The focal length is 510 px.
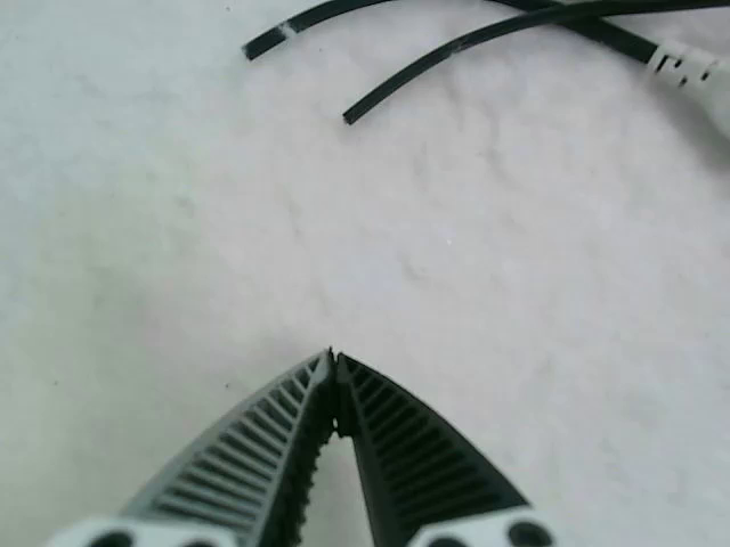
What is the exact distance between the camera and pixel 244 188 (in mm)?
160

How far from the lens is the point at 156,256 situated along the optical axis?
16.3cm

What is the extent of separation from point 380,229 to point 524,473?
0.074 metres

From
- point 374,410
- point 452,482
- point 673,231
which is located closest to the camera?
point 452,482

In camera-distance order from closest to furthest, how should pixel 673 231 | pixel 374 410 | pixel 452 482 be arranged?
pixel 452 482 < pixel 374 410 < pixel 673 231

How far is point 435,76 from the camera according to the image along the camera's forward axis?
0.152m

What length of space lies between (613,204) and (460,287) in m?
0.045

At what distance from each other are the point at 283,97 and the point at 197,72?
0.107ft

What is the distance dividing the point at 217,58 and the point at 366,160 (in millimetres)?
64

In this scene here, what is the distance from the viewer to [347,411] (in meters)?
0.113

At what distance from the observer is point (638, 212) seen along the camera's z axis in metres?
0.134

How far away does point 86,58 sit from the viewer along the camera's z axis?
0.182 m

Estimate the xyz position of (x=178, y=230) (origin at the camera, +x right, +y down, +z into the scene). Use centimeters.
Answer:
(-5.9, -1.3, 16.2)

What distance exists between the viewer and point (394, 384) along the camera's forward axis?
0.113 m

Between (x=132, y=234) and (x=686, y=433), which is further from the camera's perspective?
(x=132, y=234)

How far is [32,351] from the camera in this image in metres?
0.167

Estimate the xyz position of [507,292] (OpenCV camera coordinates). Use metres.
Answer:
(0.038, 0.005, 0.138)

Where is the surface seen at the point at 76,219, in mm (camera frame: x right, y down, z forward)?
(-96, -18, 172)

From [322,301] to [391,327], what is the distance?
0.022 meters

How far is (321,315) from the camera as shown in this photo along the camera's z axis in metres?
0.148

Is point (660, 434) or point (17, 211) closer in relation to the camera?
point (660, 434)

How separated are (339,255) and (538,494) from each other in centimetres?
8.1
